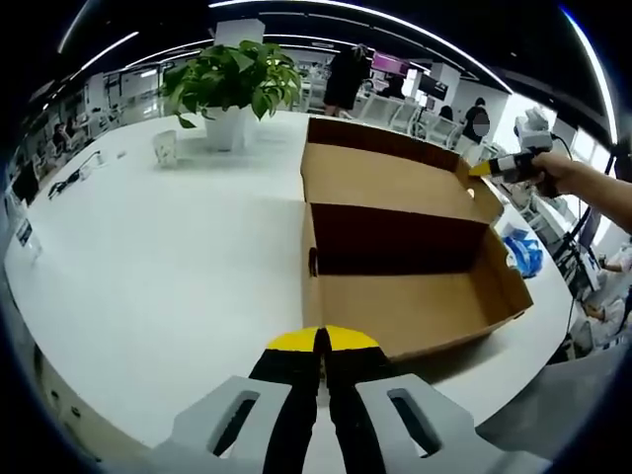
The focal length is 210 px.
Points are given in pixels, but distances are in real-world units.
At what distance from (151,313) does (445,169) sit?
510 mm

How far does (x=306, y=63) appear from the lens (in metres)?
4.565

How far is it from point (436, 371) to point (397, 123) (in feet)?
8.910

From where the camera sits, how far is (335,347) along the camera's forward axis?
86 mm

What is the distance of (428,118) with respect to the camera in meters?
2.571

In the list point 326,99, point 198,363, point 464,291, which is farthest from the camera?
point 326,99

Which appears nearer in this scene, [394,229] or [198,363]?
[198,363]

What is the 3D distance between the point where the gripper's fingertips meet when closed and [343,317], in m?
0.100

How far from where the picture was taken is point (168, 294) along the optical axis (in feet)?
0.635

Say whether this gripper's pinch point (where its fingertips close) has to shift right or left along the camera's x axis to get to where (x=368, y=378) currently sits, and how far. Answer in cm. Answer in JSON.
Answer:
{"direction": "right", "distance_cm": 1.9}

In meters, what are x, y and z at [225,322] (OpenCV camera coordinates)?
(-0.104, 0.094, 0.192)

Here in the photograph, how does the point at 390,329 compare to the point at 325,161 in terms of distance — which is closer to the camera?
the point at 390,329

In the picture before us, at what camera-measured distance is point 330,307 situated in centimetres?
22.0

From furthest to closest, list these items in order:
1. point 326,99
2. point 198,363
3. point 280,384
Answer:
1. point 326,99
2. point 198,363
3. point 280,384

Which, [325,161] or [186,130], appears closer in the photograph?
[325,161]

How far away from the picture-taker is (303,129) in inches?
27.13

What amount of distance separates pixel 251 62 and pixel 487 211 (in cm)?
49.8

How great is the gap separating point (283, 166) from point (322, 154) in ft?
0.661

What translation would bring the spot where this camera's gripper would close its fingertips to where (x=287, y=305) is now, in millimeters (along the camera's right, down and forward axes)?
(-37, 29, 98)

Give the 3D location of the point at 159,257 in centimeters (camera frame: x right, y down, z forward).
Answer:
(-23.1, 3.2, 22.6)

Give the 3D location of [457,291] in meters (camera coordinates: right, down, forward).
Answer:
(0.199, 0.085, 0.255)

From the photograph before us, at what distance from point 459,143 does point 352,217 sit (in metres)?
3.937

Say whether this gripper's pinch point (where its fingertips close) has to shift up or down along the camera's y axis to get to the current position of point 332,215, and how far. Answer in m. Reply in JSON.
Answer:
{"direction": "up", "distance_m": 0.070}

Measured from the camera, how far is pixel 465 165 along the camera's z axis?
0.306m

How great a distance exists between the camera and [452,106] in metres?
4.751

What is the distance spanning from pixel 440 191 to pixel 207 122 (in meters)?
0.534

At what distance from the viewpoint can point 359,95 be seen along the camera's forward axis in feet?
7.469
